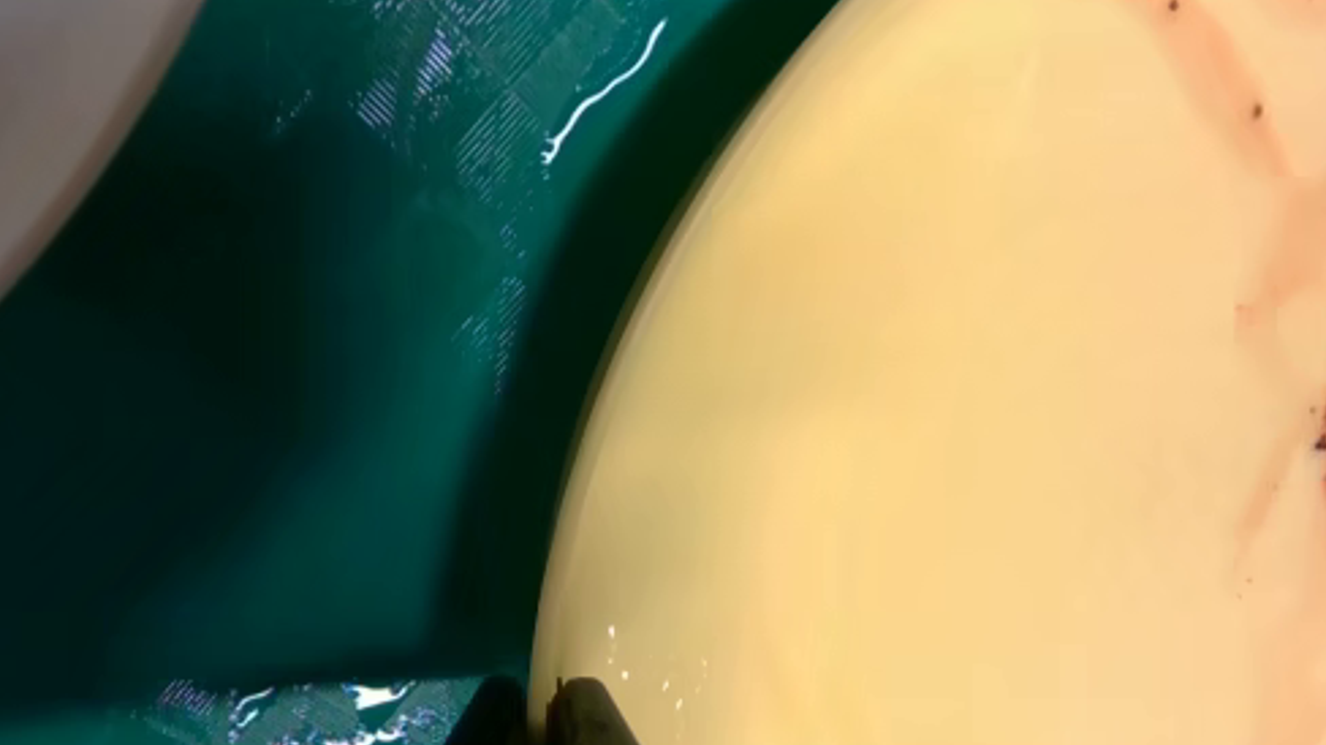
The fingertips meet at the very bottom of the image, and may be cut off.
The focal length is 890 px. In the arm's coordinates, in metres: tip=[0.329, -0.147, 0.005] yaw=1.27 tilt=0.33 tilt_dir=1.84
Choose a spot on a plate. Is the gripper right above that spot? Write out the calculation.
Plate: pixel (974, 406)
Spot straight below the gripper: (510, 672)
Gap right in the image ≈ 0.060 m
Gap up in the image ≈ 0.029 m
Image right, in the arm's axes = (cos(yaw), sin(yaw)) = (cos(1.27), sin(1.27)) = (0.296, 0.955)
Image up, in the arm's axes = (-sin(yaw), cos(yaw)) = (-0.955, 0.296)
Move = gap right · image right + gap up · image up = 0.060 · (0.296, 0.955) + 0.029 · (-0.955, 0.296) = (-0.010, 0.066) m
Goal = tip + move = (0.329, -0.147) + (-0.010, 0.066) = (0.319, -0.081) m
Distance to move = √((-0.010)² + 0.066²) = 0.067 m
Lined up (within 0.02 m)? 0.067 ≥ 0.02, so no
